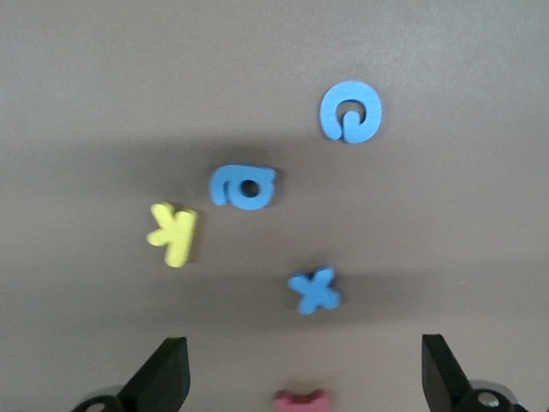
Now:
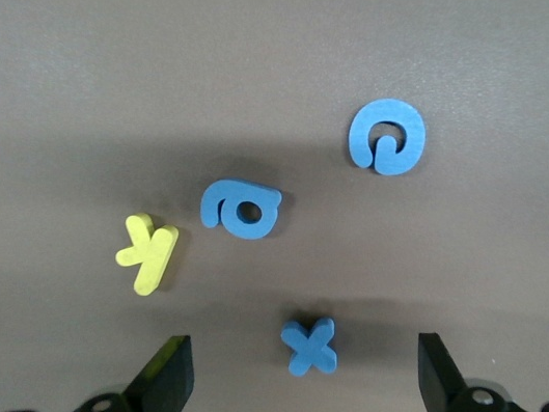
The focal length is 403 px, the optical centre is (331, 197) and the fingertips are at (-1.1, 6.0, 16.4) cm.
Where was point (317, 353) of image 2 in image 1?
[321, 294]
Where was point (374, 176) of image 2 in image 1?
[345, 146]
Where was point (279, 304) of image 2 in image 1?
[285, 259]
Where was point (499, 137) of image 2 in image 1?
[442, 99]
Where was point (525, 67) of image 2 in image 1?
[455, 39]
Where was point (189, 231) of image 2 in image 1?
[204, 211]
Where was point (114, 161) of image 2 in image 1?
[133, 161]
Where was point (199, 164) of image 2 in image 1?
[203, 155]
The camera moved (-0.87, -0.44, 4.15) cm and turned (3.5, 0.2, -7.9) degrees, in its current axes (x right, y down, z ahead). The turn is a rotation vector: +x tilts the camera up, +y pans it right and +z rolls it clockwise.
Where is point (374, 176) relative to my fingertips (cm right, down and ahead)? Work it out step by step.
Match in image 1: (345, 146)
Lens distortion: small
With the camera's turn undone = (345, 146) rotated by (-3.5, -0.2, 7.9) degrees = (349, 173)
Parallax in x = 349 - 374 = -25 px
Pixels from centre = 349 - 331 = 18 px
Depth = (focal length * move right - pixels from centre * move ahead) / parallax = (403 * (-0.87) - 18 * 4.15) / (-25) = (-350.61 - 74.7) / (-25) = -425.31 / (-25) = 17.0 cm
Right of the camera = (x - centre x) * depth / focal length = (374 - 331) * 17.0 / 403 = 1.8 cm
Down from the camera = (y - centre y) * depth / focal length = (176 - 197) * 17.0 / 403 = -0.9 cm
From the fingertips = (right, down, depth) - fingertips = (1.8, -0.9, 17.0) - (-1.1, 6.0, 16.4) = (2.9, -6.9, 0.6) cm
Between the fingers? no
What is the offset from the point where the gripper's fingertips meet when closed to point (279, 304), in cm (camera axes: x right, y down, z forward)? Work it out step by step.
Match in image 1: (285, 259)
Lens distortion: small
With the camera's turn undone = (285, 259) rotated by (-3.5, -0.2, 7.9) degrees = (273, 277)
Parallax in y = 277 - 304 = -27 px
Pixels from centre = 277 - 197 = 80 px
Depth = (focal length * move down - pixels from centre * move ahead) / parallax = (403 * (-0.44) - 80 * 4.15) / (-27) = (-177.32 - 332) / (-27) = -509.32 / (-27) = 18.9 cm
Right of the camera = (x - centre x) * depth / focal length = (279 - 331) * 18.9 / 403 = -2.4 cm
Down from the camera = (y - centre y) * depth / focal length = (304 - 197) * 18.9 / 403 = 5.0 cm
From the fingertips = (right, down, depth) - fingertips = (-2.4, 5.0, 18.9) - (-1.1, 6.0, 16.4) = (-1.3, -1.0, 2.5) cm
Between the fingers? no
